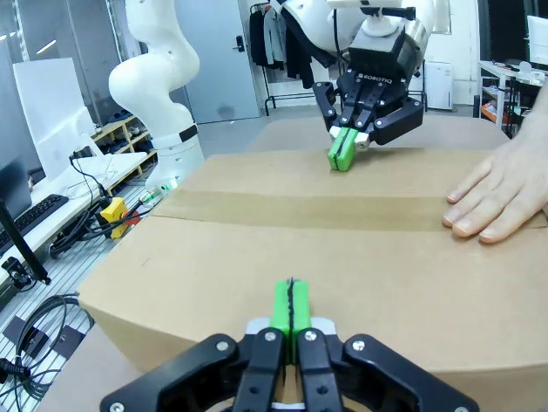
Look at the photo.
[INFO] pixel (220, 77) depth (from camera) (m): 3.6
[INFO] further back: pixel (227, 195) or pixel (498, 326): pixel (227, 195)
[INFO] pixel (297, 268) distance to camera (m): 0.2
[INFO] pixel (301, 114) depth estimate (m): 3.7
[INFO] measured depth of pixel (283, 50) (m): 3.5
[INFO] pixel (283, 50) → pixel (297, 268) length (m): 3.8
